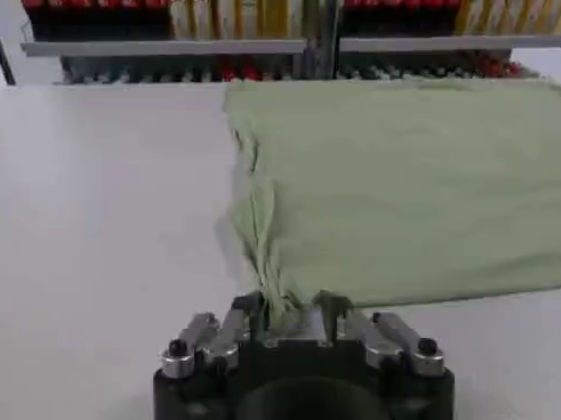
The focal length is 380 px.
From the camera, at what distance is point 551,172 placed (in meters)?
0.393

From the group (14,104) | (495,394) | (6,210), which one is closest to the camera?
(495,394)

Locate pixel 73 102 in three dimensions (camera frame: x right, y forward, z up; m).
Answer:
(-0.278, 0.496, 0.145)

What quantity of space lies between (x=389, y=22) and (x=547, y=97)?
2.765 feet

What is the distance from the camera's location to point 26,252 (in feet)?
0.840

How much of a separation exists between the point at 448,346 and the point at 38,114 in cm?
50.2

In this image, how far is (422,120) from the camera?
0.496m

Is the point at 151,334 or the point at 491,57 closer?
the point at 151,334

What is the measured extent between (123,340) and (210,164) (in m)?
0.206

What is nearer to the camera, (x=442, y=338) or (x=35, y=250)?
(x=442, y=338)

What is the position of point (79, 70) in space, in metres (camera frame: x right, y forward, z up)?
(-0.720, 1.323, 0.500)

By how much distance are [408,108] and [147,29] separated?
0.978 metres

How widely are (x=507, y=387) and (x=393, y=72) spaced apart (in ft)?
4.654

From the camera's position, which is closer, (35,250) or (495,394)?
(495,394)

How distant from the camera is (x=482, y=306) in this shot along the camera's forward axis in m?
0.243

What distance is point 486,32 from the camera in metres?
1.338

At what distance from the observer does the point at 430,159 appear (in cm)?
40.5

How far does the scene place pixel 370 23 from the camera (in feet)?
4.213

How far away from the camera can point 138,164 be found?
1.201 feet

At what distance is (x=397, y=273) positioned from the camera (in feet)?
0.865

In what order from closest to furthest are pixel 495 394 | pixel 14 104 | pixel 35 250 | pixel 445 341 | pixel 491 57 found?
pixel 495 394, pixel 445 341, pixel 35 250, pixel 14 104, pixel 491 57

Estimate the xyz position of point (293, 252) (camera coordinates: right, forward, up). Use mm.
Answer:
(9, 278, -32)

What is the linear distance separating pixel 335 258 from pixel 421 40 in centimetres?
126.1
